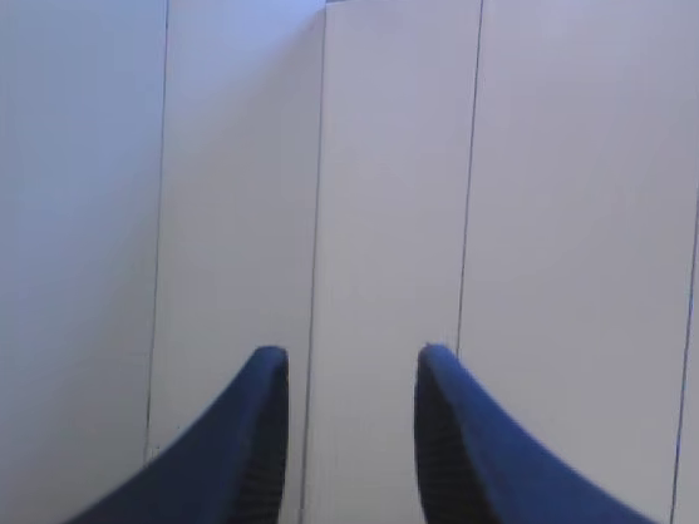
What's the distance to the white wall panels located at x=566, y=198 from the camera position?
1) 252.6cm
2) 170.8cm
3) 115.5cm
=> 3
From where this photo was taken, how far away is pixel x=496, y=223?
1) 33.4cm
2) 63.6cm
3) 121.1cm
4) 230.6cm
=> 3
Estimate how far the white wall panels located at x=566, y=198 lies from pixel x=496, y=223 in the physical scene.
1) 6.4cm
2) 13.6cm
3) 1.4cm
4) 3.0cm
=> 2
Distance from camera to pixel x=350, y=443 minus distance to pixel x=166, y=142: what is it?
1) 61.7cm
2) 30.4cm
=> 2
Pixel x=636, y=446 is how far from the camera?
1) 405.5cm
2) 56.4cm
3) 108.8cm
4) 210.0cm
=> 3
